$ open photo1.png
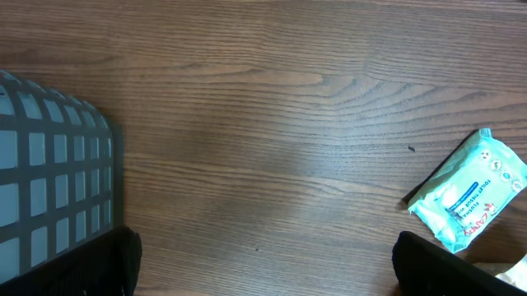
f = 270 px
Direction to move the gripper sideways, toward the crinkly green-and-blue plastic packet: right.
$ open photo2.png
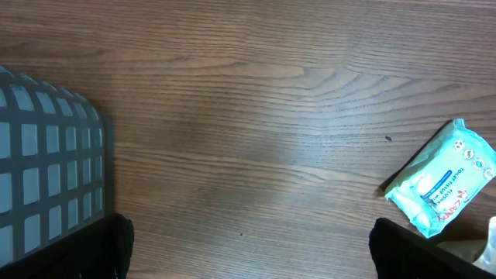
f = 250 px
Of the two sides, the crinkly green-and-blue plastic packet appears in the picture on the right.
